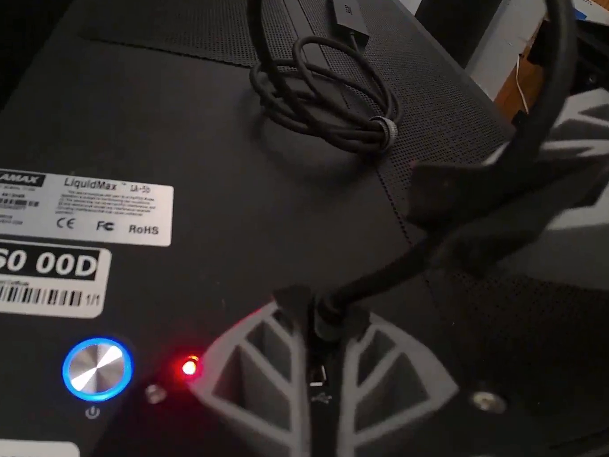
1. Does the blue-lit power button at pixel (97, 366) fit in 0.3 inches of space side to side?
Nope
